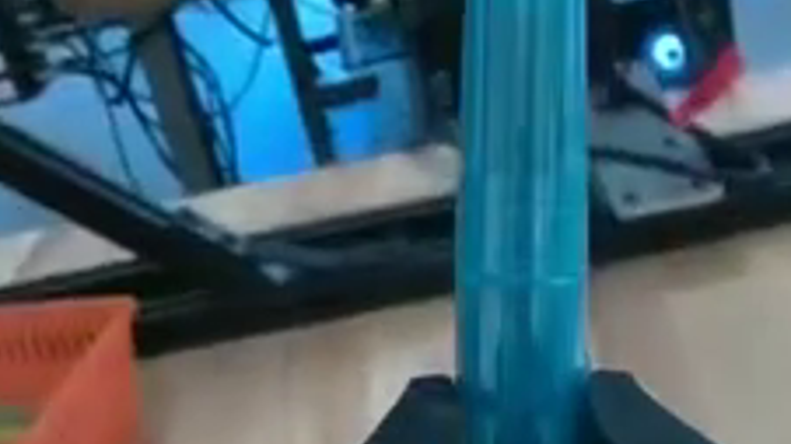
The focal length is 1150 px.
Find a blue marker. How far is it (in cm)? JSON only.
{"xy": [519, 239], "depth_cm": 10.1}
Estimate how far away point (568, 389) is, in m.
0.10
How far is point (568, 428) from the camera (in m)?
0.10
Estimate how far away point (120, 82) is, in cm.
172.0
